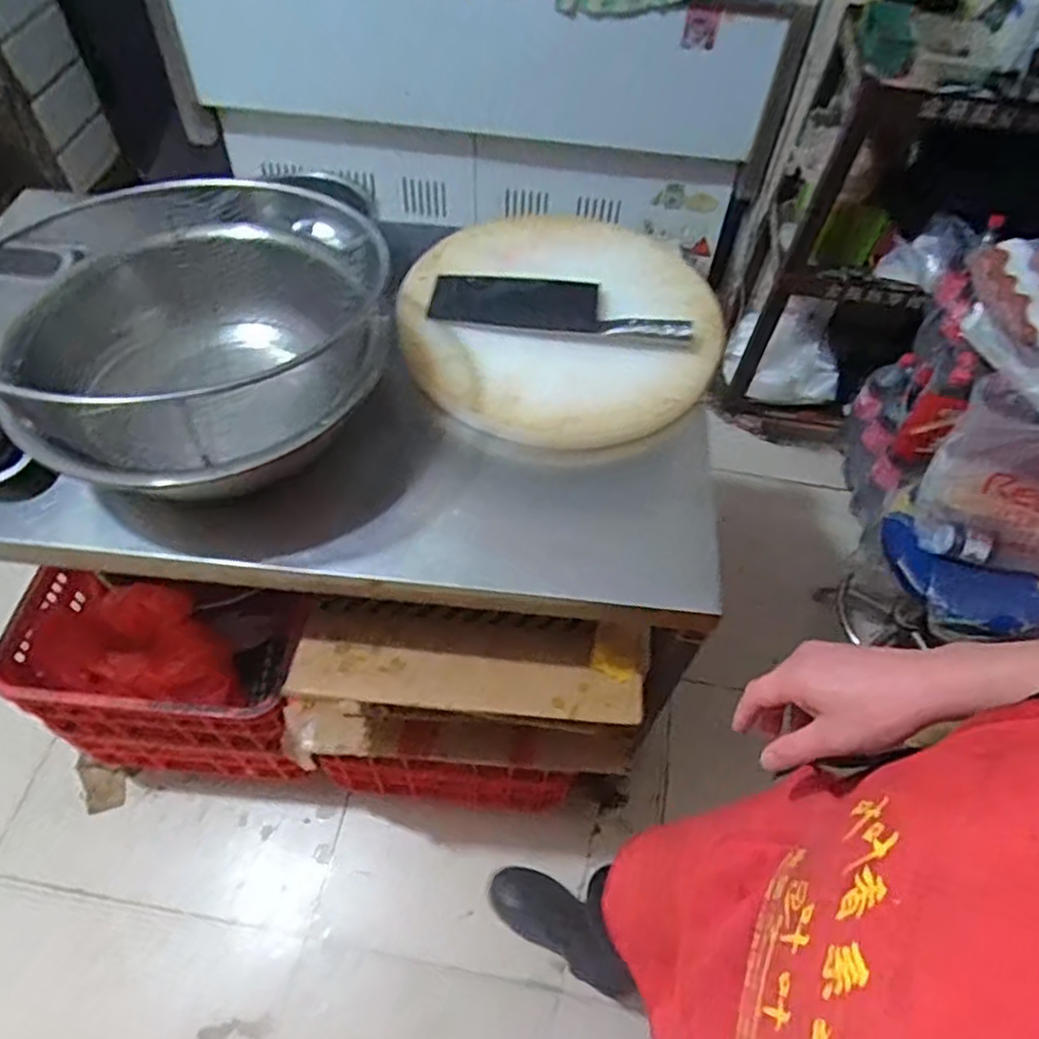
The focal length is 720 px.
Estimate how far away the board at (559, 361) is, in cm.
90.5
